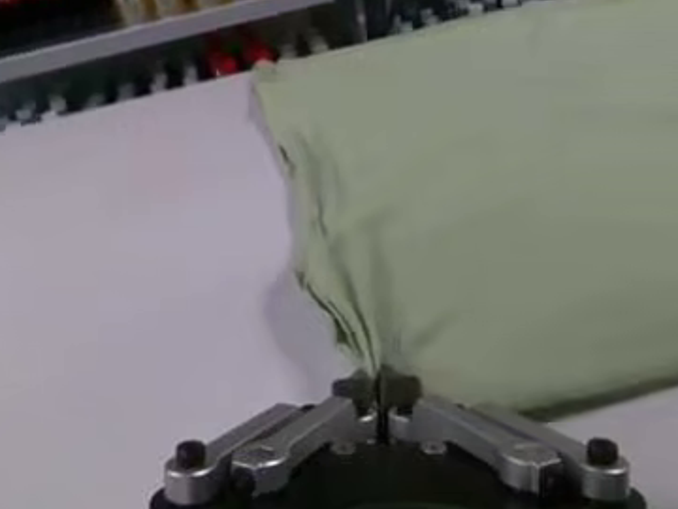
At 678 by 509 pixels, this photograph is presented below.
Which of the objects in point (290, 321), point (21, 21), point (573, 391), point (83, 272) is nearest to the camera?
point (573, 391)

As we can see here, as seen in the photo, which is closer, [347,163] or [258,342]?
[258,342]

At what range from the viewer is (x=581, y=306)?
0.261m

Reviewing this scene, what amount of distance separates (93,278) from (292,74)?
0.269 m

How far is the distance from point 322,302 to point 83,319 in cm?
12.8

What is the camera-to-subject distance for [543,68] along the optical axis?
0.470m

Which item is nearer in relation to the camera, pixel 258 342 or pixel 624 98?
pixel 258 342

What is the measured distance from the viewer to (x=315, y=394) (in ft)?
0.845

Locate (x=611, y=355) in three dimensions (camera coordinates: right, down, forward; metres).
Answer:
(0.106, 0.039, 0.242)

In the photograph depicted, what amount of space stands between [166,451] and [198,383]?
35 mm

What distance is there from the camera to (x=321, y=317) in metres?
0.291

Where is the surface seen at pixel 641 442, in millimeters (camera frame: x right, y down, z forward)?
(103, 64, 213)

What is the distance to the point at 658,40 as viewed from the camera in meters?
0.485

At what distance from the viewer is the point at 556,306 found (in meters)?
0.263

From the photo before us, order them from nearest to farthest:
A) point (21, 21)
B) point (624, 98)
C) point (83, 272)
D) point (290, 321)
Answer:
point (290, 321)
point (83, 272)
point (624, 98)
point (21, 21)

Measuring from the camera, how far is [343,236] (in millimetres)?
324

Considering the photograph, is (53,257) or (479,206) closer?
(479,206)

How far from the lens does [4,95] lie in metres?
1.400

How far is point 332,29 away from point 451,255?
1.223 m

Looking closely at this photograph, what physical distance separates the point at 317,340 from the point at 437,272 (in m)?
0.065

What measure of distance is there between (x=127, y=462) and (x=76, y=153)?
1.100 feet

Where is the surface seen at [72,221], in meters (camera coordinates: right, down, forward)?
(-0.176, -0.022, 0.408)

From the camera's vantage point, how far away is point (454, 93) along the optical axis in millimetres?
452
